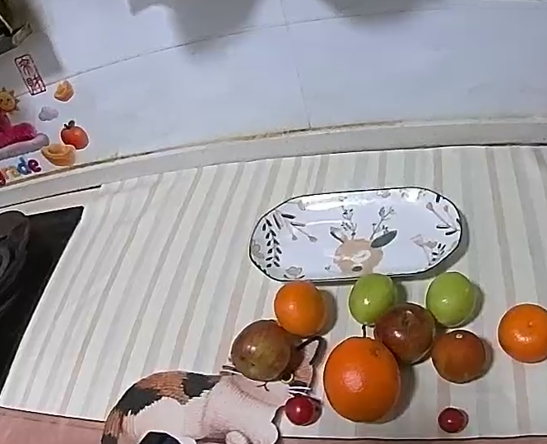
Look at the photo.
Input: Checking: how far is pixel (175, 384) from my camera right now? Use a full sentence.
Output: The estimated depth of pixel (175, 384) from the camera is 58.6 centimetres.
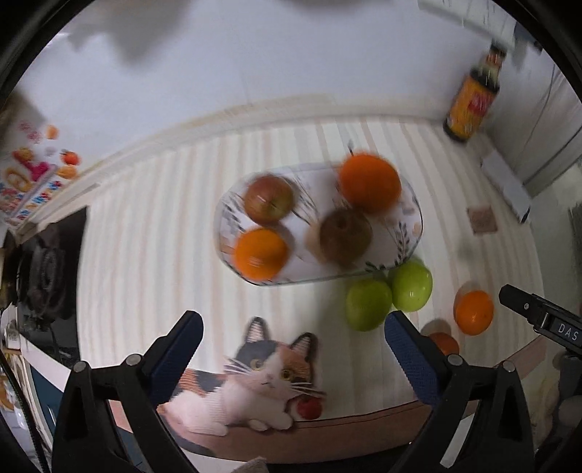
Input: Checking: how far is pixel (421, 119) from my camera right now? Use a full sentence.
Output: The estimated depth of pixel (421, 119) from the camera is 34.7 centimetres.
